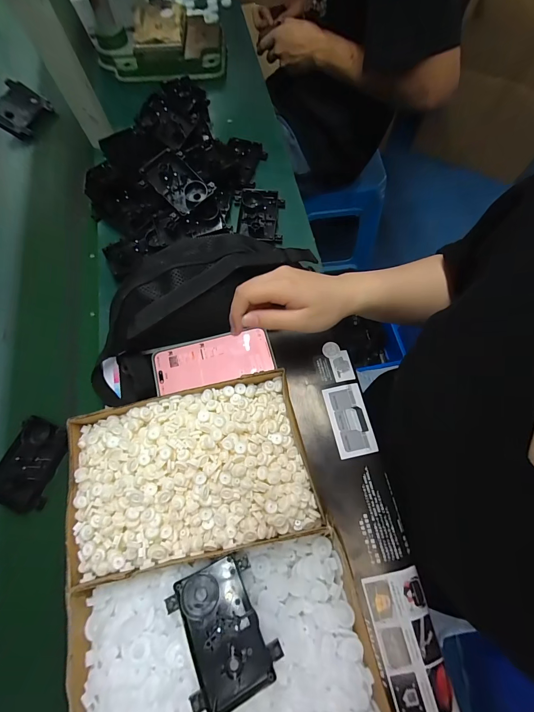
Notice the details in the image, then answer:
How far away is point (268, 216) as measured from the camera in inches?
19.69

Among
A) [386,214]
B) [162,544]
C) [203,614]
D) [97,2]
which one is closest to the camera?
[203,614]

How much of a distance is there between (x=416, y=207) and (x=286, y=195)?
120.9 cm

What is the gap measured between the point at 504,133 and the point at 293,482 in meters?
1.531

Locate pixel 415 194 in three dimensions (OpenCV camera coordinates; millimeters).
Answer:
(654, -711, 1378)

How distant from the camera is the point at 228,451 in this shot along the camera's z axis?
13.58 inches

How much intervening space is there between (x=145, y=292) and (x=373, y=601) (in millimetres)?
422

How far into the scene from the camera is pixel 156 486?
0.333m

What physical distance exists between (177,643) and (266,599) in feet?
0.296

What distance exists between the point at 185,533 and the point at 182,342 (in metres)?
0.234

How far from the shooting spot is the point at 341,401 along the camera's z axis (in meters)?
0.405

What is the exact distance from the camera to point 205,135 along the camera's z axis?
1.839 ft

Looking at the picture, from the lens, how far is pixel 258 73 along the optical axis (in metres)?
0.647

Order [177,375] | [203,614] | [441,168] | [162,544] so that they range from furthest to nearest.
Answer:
1. [441,168]
2. [177,375]
3. [162,544]
4. [203,614]

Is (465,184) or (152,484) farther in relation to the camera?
(465,184)

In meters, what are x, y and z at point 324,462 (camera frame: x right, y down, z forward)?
(0.070, 0.129, 0.381)

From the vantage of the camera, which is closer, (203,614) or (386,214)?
(203,614)

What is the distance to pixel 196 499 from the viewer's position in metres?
0.335

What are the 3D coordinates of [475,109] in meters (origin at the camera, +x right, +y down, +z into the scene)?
(0.732, -0.865, 1.095)

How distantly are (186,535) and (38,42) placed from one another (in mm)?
626

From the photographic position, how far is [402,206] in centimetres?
143.0

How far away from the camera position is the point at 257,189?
0.511 m

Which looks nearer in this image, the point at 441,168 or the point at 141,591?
the point at 141,591
